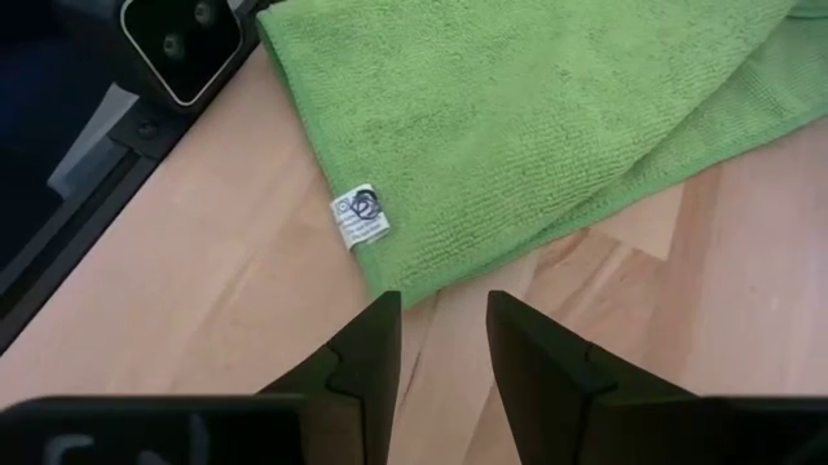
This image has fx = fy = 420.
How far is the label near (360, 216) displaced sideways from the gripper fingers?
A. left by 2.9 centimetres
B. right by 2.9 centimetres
A
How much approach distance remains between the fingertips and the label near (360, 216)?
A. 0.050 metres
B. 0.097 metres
A
